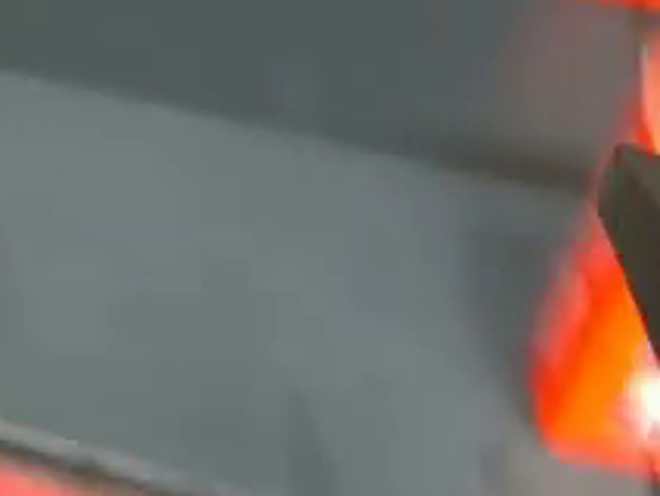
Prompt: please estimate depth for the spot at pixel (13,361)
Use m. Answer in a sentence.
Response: The spot at pixel (13,361) is at a depth of 0.275 m.

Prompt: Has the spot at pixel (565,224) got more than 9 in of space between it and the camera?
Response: Yes

